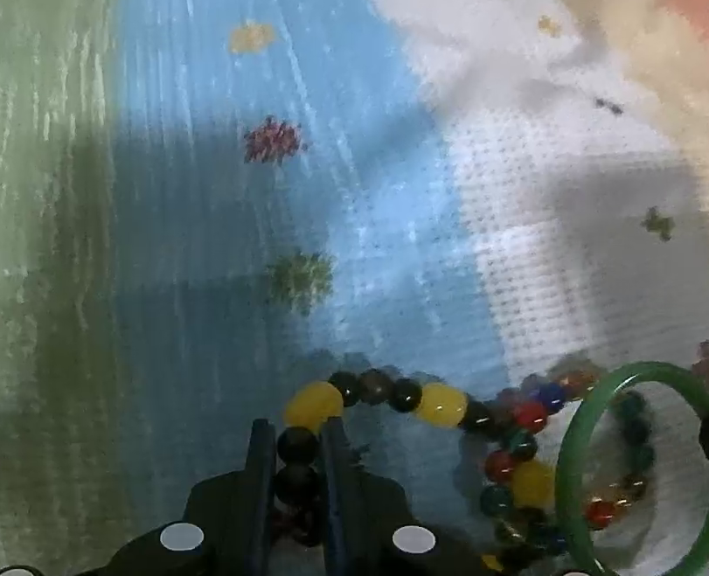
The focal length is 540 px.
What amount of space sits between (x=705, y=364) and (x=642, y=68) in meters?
0.14

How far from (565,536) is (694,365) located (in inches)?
3.32

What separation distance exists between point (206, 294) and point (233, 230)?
0.92 inches

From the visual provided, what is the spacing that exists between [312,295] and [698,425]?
142 mm

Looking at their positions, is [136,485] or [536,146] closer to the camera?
[136,485]

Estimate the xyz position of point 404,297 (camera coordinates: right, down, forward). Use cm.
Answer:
(1.5, 0.3, 16.4)

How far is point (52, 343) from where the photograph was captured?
0.14m

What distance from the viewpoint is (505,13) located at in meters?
0.23

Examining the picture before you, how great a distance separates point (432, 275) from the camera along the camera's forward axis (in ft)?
0.55

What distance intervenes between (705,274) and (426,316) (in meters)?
0.12

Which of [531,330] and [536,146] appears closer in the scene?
[531,330]

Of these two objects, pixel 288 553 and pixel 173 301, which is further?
pixel 173 301

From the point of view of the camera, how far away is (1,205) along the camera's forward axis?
16.1 cm

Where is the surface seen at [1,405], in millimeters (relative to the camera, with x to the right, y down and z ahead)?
(-106, 35, 134)

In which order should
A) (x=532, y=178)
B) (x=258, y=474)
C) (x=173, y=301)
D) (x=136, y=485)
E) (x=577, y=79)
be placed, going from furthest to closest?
1. (x=577, y=79)
2. (x=532, y=178)
3. (x=173, y=301)
4. (x=136, y=485)
5. (x=258, y=474)

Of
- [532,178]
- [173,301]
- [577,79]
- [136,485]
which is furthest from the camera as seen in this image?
[577,79]

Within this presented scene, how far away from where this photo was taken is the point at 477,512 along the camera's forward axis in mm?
143

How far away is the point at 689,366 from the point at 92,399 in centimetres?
19.9

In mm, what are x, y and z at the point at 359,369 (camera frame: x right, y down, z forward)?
(2, 23, 154)

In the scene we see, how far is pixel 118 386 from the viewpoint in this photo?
0.14 meters

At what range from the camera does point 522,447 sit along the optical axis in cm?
14.5

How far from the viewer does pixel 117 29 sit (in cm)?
19.7

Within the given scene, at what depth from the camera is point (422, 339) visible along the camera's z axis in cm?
16.0
